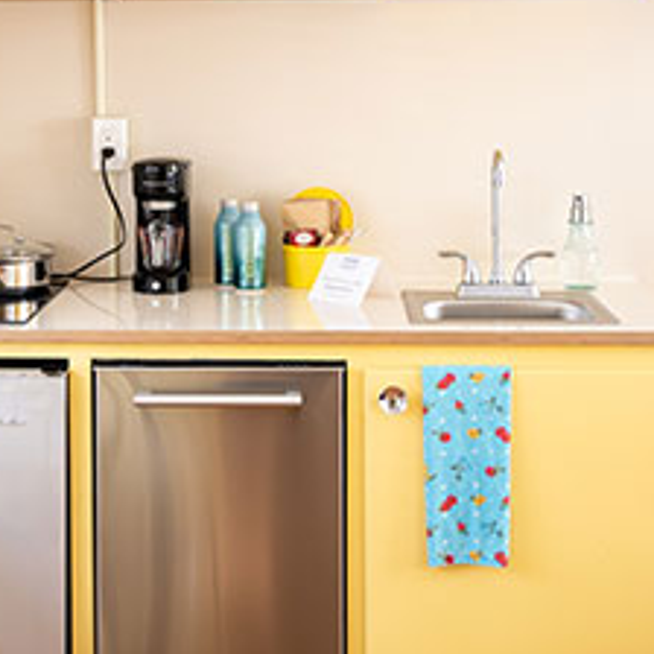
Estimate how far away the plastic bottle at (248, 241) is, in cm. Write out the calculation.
Edge pixels: (250, 202), (250, 291)
Real size ≈ 18.3 cm
Apparent size = 291 - 202 = 89 px
Focal length ≈ 1600 px
Distance = focal length * real size / apparent size = 1600 * 18.3 / 89 = 329.0 cm
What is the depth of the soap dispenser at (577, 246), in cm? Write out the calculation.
Edge pixels: (579, 192), (579, 289)
Real size ≈ 20.0 cm
Apparent size = 289 - 192 = 97 px
Distance = focal length * real size / apparent size = 1600 * 20.0 / 97 = 329.9 cm
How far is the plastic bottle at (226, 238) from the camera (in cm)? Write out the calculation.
Edge pixels: (227, 199), (223, 287)
Real size ≈ 18.0 cm
Apparent size = sqrt((227 - 223)^2 + (287 - 199)^2) = 88 px
Distance = focal length * real size / apparent size = 1600 * 18.0 / 88 = 327.3 cm
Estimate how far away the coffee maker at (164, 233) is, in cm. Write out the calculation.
Edge pixels: (160, 157), (162, 294)
Real size ≈ 27.5 cm
Apparent size = sqrt((162 - 160)^2 + (294 - 157)^2) = 137 px
Distance = focal length * real size / apparent size = 1600 * 27.5 / 137 = 321.2 cm
